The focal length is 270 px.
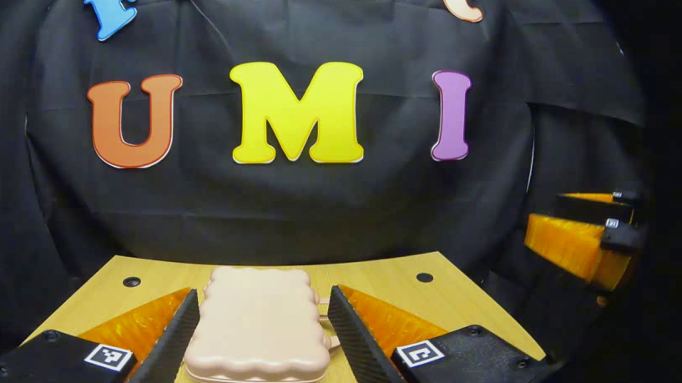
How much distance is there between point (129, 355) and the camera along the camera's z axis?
2.02 inches

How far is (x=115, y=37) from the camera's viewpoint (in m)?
0.434

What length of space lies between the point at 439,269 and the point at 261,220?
572 mm

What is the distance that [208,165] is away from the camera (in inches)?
24.14

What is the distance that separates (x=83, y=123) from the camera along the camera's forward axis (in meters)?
0.470

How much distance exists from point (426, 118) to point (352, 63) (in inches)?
10.74

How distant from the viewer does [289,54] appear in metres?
0.592

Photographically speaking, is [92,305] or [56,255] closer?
[92,305]

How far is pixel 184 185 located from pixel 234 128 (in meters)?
0.225

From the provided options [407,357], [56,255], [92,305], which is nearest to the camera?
[407,357]

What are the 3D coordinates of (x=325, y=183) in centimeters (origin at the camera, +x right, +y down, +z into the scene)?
(-3.9, -2.2, 69.7)

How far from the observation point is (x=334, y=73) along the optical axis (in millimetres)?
632

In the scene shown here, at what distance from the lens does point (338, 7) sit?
587mm

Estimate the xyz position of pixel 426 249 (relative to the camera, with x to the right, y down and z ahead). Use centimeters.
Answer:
(29.5, 21.9, 84.3)

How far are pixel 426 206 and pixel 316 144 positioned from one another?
397 millimetres

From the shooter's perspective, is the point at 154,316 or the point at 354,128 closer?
the point at 154,316

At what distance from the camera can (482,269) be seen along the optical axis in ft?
2.996

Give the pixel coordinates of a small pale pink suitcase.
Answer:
(259, 329)
